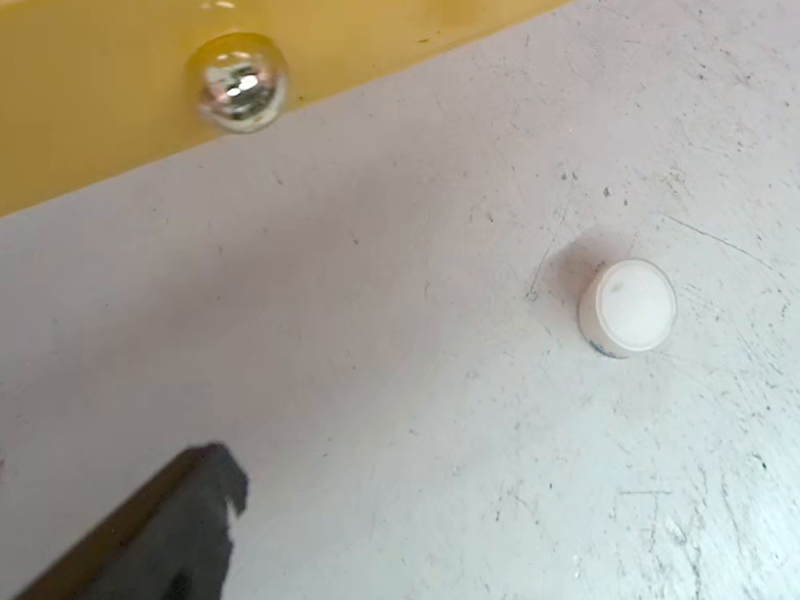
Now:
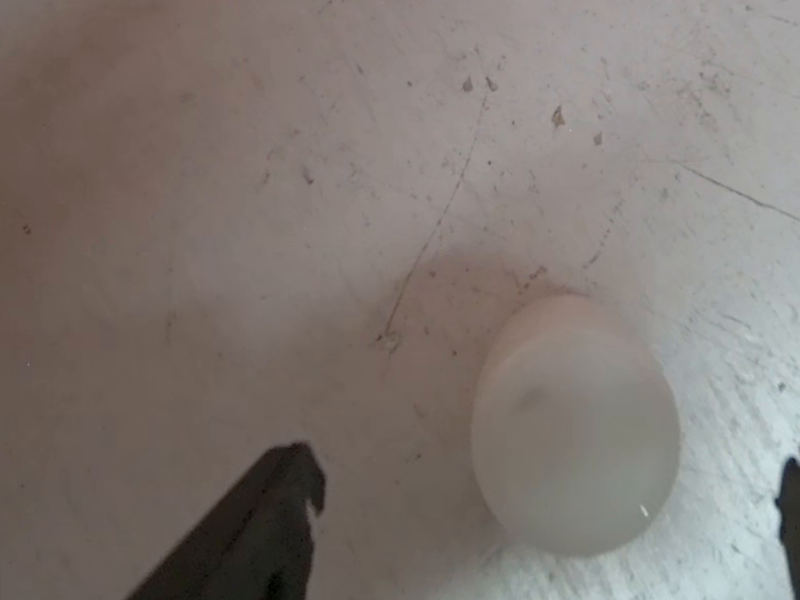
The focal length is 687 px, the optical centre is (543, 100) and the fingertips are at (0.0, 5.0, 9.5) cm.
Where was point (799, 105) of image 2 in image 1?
[716, 188]
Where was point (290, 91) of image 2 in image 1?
[480, 178]
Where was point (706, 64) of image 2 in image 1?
[673, 169]
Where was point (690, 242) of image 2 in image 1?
[670, 250]
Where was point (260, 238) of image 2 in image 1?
[469, 245]
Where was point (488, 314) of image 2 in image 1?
[578, 283]
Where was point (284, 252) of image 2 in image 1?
[481, 252]
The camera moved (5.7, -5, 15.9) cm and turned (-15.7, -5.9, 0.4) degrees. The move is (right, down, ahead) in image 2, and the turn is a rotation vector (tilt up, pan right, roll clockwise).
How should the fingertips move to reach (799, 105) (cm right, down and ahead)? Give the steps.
Same point in image 1: (716, 188)
Lens distortion: small, but non-square pixels can throw off triangulation
Depth by eye ≈ 14.8 cm
Right of the camera = (x − centre x) × depth ÷ focal length = (799 − 543) × 14.8 ÷ 687 = 5.5 cm
Down from the camera = (y − centre y) × depth ÷ focal length = (105 − 100) × 14.8 ÷ 687 = 0.1 cm
Offset = (right, down, depth) − fingertips = (5.5, 0.1, 14.8) − (0.0, 5.0, 9.5) = (5.5, -4.9, 5.3) cm
If I closed now, would that point be between the fingertips? no
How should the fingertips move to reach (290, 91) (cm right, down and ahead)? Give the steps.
Same point in image 1: (480, 178)
Lens distortion: small
Without the rotation = (480, 178) rotated by (15.7, 5.9, -0.4) degrees = (551, -11)
Parallax in x = 551 − 290 = 261 px
Pixels from centre = 551 − 543 = 8 px
Depth = (focal length × move right − pixels from centre × move ahead) ÷ parallax = (687 × 5.7 − 8 × 15.9) ÷ 261 = (3915.9 − 127.2) ÷ 261 = 3788.7 ÷ 261 = 14.5 cm
Right of the camera = (x − centre x) × depth ÷ focal length = (290 − 543) × 14.5 ÷ 687 = -5.3 cm
Down from the camera = (y − centre y) × depth ÷ focal length = (91 − 100) × 14.5 ÷ 687 = -0.2 cm
Offset = (right, down, depth) − fingertips = (-5.3, -0.2, 14.5) − (0.0, 5.0, 9.5) = (-5.3, -5.2, 5.0) cm
If I closed now, would that point be between the fingertips? no
